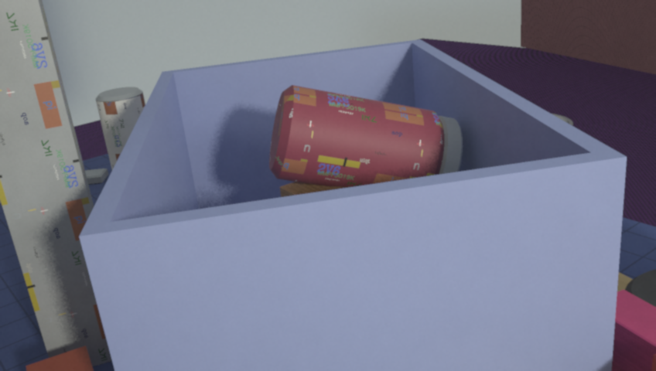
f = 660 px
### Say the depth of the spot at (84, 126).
Depth: 463.5 centimetres.

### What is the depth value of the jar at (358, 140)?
I'd estimate 48.4 centimetres.

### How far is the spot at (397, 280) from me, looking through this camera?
It's 32.7 centimetres away.

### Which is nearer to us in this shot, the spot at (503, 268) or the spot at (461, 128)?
The spot at (503, 268) is in front.

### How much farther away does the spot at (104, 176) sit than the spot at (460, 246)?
Just about 55.8 centimetres.

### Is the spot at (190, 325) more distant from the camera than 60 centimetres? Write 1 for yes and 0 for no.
0

